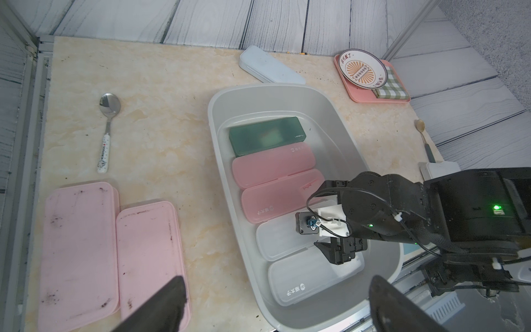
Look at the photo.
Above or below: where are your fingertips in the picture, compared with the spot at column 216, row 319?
above
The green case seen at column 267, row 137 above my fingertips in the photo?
yes
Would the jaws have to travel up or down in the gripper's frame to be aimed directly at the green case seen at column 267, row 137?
down
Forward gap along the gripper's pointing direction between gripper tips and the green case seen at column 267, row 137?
about 0.379 meters
